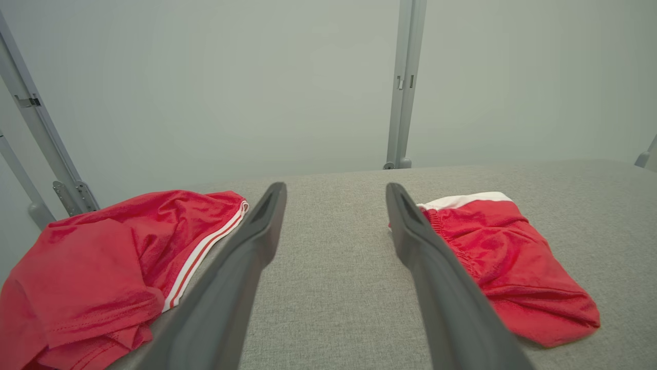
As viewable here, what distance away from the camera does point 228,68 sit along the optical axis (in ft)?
2.102

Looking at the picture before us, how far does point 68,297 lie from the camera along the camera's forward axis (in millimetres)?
196

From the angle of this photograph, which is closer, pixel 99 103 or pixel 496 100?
pixel 99 103

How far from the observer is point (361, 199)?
1.299 feet

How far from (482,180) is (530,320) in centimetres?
28.1

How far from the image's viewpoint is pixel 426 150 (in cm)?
81.6

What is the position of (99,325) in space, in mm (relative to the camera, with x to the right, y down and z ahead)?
(-186, 120, 193)

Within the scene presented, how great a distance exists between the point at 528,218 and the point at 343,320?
11.70 inches

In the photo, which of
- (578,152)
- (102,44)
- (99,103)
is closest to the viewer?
(102,44)

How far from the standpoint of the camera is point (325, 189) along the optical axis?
0.426 m

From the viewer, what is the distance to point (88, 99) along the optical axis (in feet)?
2.101

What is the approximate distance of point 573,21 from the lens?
65.3 centimetres

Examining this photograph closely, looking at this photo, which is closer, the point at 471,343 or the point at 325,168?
the point at 471,343

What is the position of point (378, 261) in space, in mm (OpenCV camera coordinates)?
(57, 95, 285)

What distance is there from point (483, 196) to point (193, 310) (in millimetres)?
346

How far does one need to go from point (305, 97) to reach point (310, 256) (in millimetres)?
509

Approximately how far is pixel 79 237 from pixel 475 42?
894mm

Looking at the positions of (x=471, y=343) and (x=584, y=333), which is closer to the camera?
(x=471, y=343)

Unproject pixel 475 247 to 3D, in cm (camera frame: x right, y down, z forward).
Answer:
(15.4, 7.4, 26.1)

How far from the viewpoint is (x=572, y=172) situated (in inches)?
18.70

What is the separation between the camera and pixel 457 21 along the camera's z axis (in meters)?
0.641

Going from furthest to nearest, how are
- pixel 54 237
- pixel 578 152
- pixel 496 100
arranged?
pixel 578 152 → pixel 496 100 → pixel 54 237

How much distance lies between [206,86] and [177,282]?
552 millimetres
